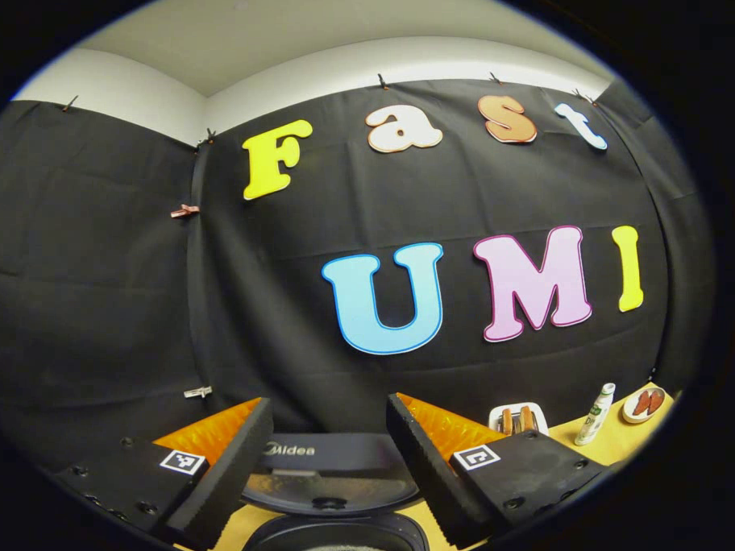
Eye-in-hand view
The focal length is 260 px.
How do the spot at pixel (532, 205) and the spot at pixel (196, 333) compare, which is closer to the camera?
the spot at pixel (532, 205)
is the spot at pixel (527, 222) more distant from the lens than the spot at pixel (373, 143)
Return a boolean.
false
From where the camera stands, is the spot at pixel (275, 381) or the spot at pixel (229, 224) closer?
the spot at pixel (275, 381)
What is the true 3D distance from the spot at pixel (275, 381) to the spot at pixel (532, 205)? Report lengths in cm.
96.9 centimeters
How far away from the viewer does the spot at pixel (429, 262) sit? Report lengths in cm.
66.9 centimeters
